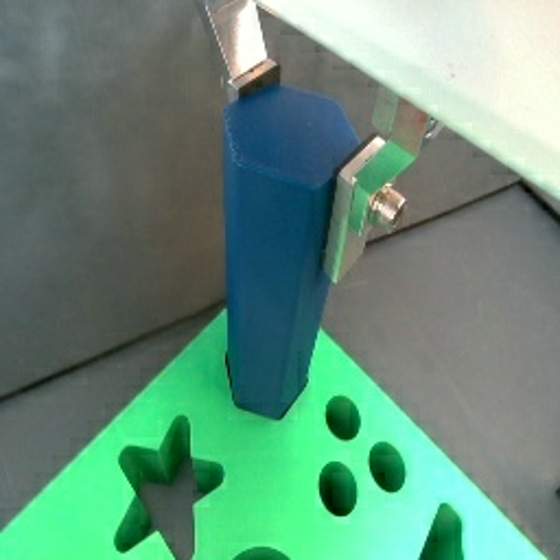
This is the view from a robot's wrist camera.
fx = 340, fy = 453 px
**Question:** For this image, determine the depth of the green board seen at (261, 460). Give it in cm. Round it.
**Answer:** 19

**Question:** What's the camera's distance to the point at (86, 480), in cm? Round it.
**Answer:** 18

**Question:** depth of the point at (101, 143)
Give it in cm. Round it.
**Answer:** 24

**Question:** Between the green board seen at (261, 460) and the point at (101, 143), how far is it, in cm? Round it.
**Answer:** 19

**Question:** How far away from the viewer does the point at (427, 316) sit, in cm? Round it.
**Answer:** 32

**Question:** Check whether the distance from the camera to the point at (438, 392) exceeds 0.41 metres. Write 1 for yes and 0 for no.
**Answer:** 0

